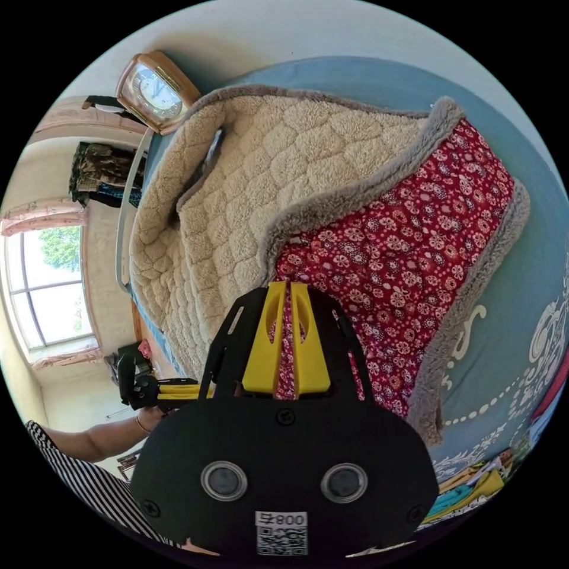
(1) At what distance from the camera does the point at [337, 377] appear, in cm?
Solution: 6.3 centimeters
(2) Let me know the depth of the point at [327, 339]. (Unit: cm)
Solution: 7.8 centimeters
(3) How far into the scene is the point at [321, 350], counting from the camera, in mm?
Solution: 74 millimeters
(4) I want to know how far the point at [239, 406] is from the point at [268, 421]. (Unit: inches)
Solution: 0.4 inches
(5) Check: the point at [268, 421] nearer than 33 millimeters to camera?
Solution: no
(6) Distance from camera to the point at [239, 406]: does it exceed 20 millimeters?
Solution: yes
